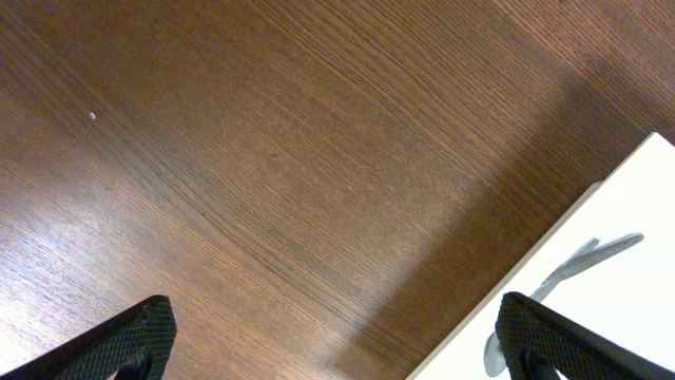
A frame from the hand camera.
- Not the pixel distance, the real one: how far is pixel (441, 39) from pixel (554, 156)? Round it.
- 0.12 meters
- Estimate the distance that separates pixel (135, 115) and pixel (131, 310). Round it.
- 0.24 meters
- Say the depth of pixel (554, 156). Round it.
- 0.26 meters
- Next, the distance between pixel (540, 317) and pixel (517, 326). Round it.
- 0.01 meters
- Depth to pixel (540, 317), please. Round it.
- 0.08 meters
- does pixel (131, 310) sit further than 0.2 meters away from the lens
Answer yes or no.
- no
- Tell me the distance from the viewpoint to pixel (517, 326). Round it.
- 0.09 meters
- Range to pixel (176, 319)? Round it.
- 0.31 meters
